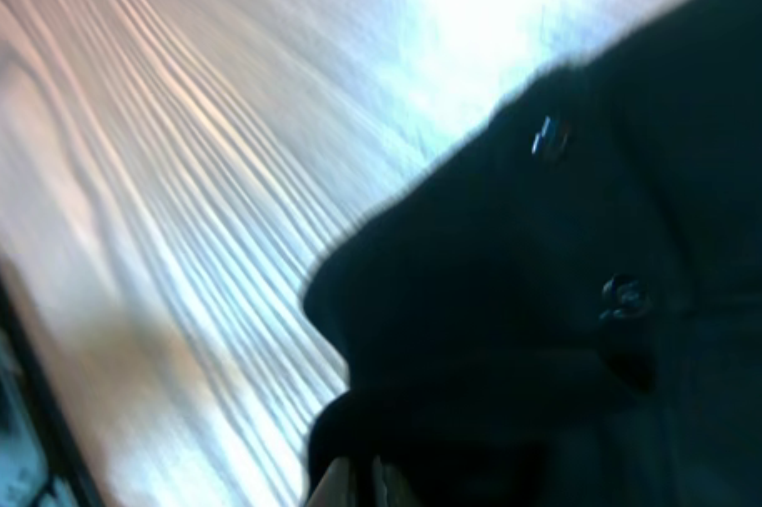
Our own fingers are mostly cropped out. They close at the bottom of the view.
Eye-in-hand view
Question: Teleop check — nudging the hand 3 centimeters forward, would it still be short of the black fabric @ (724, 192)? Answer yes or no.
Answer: yes

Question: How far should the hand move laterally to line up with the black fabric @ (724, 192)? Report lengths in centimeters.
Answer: 7.6 centimeters to the right

